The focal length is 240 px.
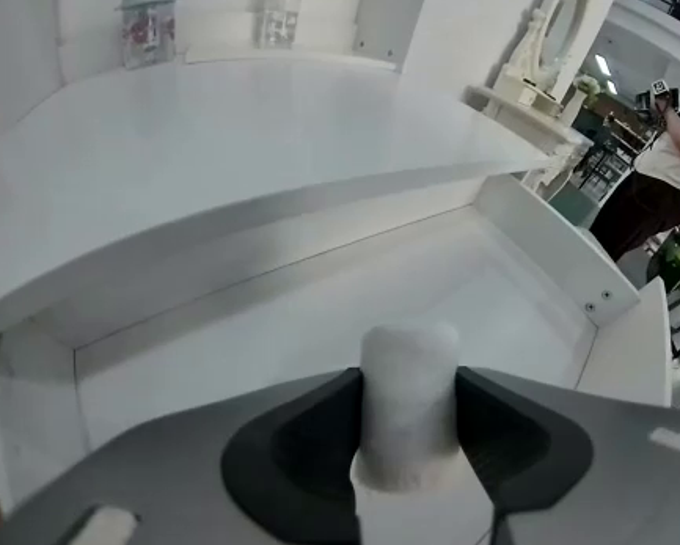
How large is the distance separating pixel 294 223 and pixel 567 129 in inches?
55.19

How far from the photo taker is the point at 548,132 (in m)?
0.548

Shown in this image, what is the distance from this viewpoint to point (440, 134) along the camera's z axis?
0.181m

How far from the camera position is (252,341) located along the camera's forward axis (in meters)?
0.192

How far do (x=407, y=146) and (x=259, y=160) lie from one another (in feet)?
0.327

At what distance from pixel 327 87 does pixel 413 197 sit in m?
0.162

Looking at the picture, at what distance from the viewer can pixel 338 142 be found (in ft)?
0.458

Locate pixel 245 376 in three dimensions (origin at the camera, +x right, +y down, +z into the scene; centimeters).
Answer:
(-7.4, 7.8, 17.6)

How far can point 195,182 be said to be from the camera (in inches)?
3.98

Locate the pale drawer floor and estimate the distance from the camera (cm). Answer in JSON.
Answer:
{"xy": [292, 332], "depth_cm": 20.0}

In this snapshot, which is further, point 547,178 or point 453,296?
point 547,178

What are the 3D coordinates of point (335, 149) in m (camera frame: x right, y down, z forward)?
(-0.005, -0.072, 0.132)

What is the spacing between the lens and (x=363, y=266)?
0.247 m

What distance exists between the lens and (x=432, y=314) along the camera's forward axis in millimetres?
220

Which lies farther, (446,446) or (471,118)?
(471,118)

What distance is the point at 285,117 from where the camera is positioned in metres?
0.158

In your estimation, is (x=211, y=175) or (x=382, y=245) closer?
(x=211, y=175)

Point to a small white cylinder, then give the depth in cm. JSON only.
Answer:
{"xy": [407, 366], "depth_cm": 8.2}

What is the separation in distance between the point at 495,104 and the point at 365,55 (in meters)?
0.666
